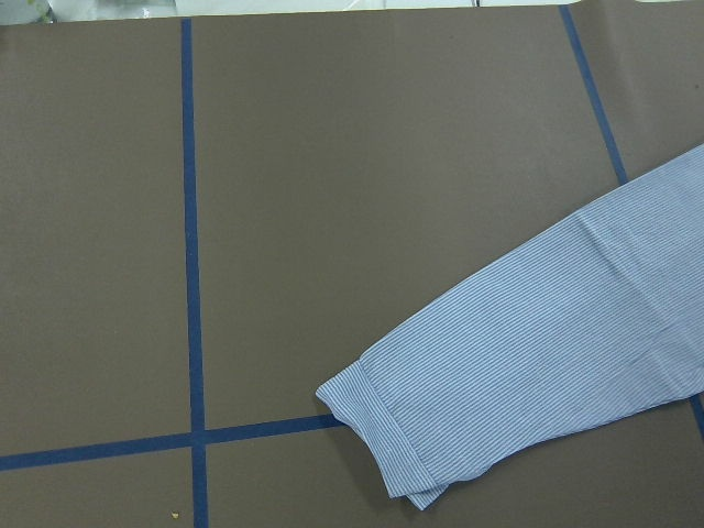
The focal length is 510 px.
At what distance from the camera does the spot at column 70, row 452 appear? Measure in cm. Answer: Depth: 37.2 cm.
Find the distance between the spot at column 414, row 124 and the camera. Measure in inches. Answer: Estimated at 19.2 in.
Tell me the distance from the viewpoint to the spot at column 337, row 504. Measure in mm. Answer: It's about 375 mm away.
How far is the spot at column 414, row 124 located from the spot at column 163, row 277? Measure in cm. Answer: Looks like 26.7 cm.
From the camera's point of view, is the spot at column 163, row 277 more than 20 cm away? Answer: yes
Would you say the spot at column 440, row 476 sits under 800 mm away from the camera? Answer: yes
